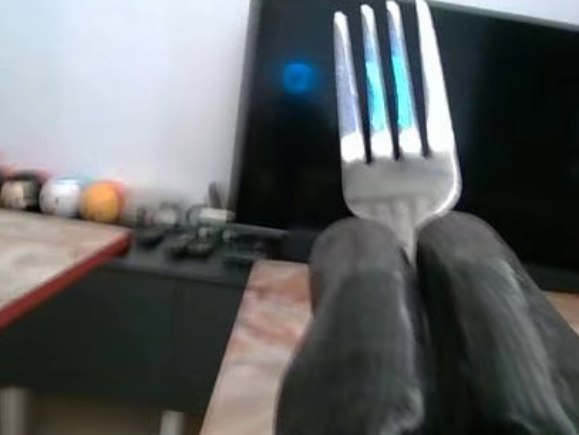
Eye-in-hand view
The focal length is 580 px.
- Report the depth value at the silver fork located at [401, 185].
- 115 mm
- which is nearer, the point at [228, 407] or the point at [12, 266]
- the point at [228, 407]
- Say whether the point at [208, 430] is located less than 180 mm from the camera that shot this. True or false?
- false
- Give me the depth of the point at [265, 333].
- 574 mm
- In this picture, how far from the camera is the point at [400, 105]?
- 123 mm
